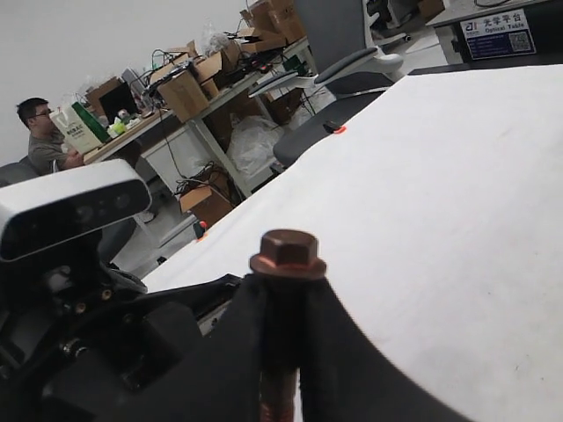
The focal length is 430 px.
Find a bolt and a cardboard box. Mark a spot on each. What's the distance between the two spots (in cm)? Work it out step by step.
Bolt: at (288, 251), depth ~ 10.4 cm
Cardboard box: at (182, 94), depth ~ 197.2 cm
Difference across the image ~ 66.8 cm
Depth difference = 197.2 - 10.4 = 186.8 cm
Total distance = sqrt(difference across the image**2 + depth difference**2) = sqrt(66.8**2 + 186.8**2) = 198.4 cm
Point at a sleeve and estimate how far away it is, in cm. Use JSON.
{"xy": [41, 154], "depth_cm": 270.7}
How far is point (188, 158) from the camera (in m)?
2.490
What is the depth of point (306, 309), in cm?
10.2
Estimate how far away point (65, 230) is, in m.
0.179
